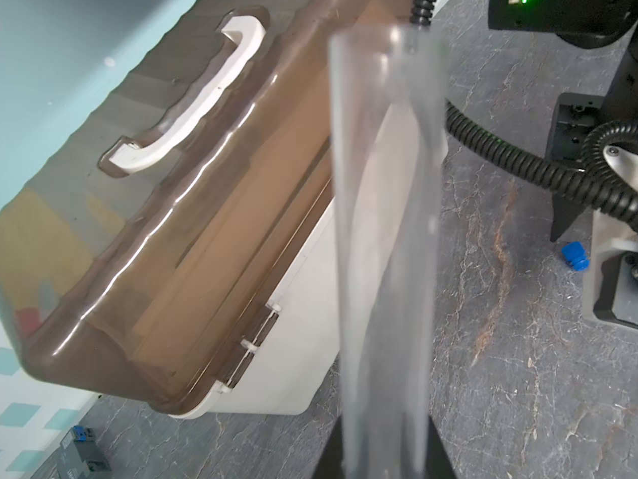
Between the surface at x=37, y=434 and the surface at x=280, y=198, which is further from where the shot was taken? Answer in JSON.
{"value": "surface at x=37, y=434"}
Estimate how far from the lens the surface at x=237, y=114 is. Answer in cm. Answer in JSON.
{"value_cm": 19.7}
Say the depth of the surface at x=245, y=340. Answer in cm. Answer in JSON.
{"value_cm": 22.0}
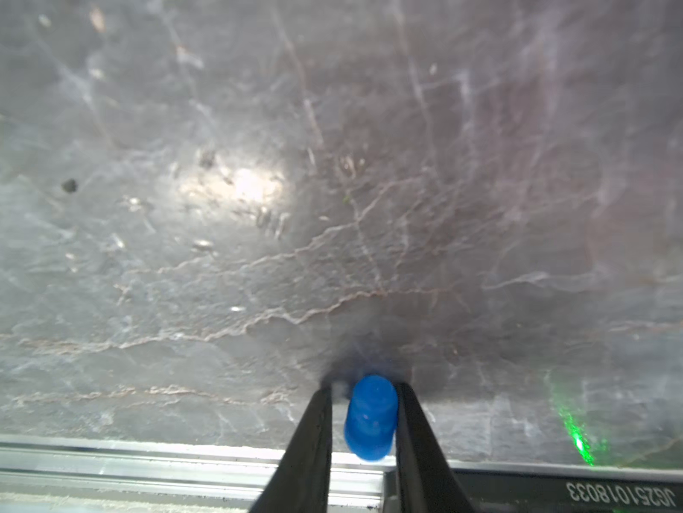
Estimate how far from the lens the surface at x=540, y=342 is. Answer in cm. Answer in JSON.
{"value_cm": 7.7}
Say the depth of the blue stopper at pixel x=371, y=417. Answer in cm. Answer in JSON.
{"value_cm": 8.4}
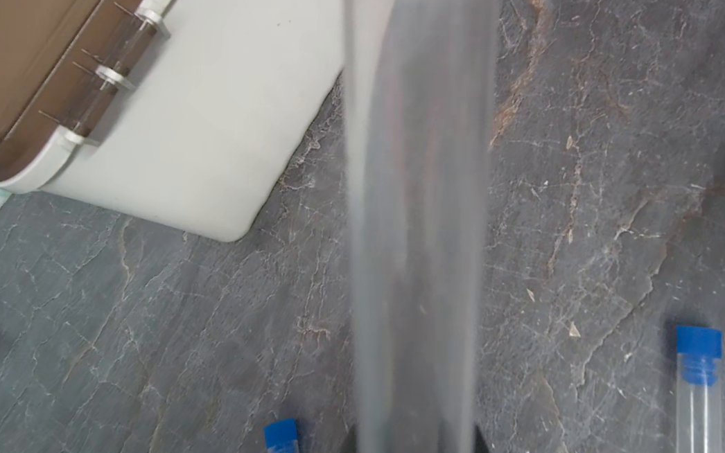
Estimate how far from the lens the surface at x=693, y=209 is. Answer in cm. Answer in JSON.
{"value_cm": 19.8}
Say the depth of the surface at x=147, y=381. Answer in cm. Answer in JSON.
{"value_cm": 31.4}
